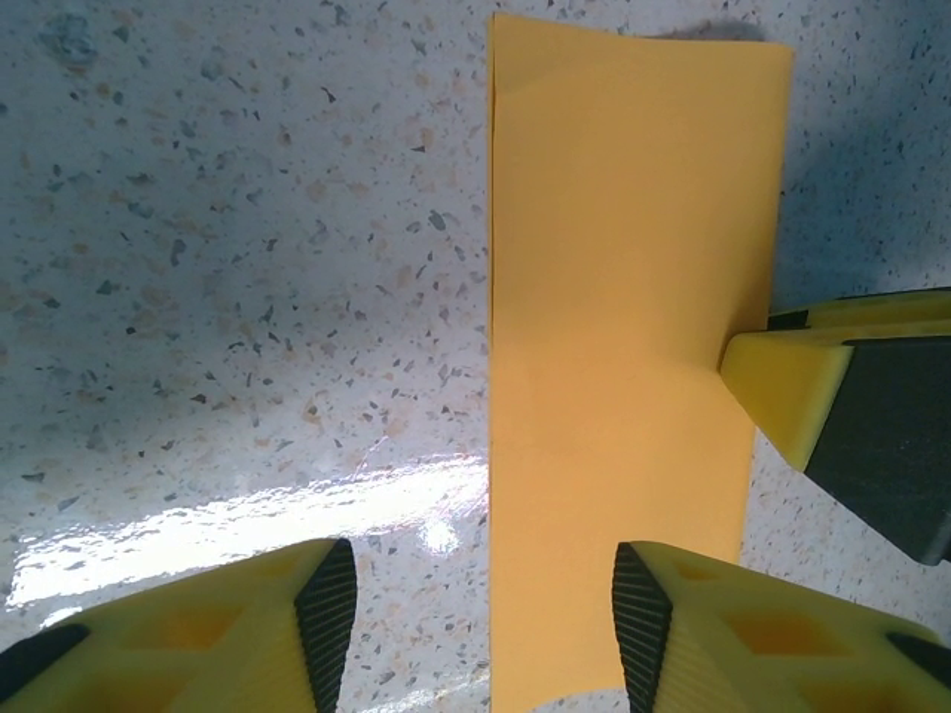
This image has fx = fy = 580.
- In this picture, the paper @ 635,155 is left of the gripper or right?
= right
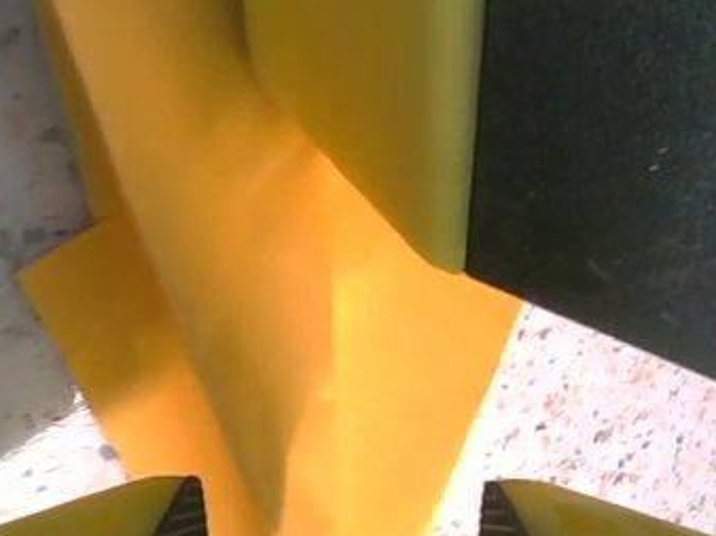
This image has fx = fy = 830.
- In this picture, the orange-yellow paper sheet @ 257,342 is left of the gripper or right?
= left
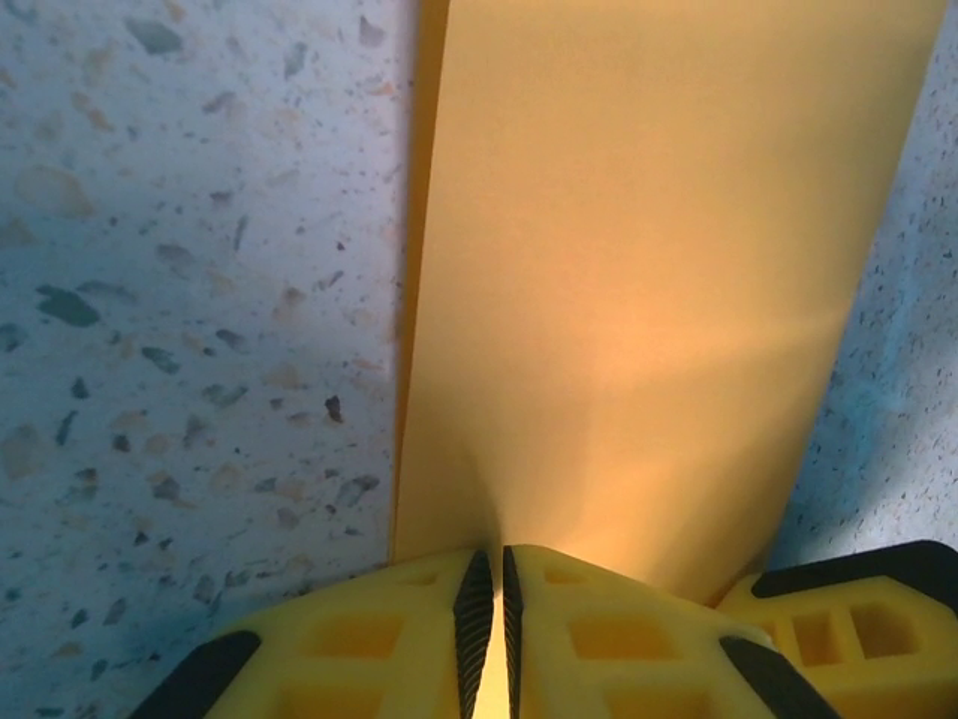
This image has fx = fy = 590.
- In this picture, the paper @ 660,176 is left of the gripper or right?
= right
